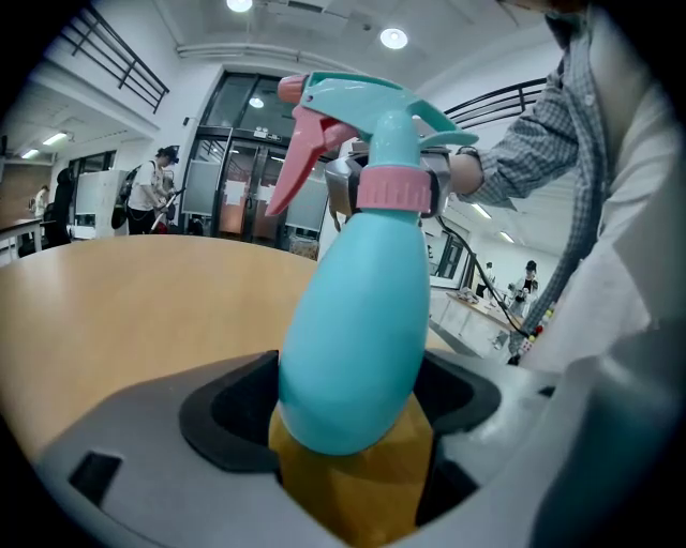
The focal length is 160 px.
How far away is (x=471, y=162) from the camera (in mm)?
149

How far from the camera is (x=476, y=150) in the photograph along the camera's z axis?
14.7cm

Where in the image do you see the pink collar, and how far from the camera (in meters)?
(394, 189), 0.056 meters

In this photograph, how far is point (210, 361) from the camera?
110 millimetres

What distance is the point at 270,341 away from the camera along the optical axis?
16.0 cm
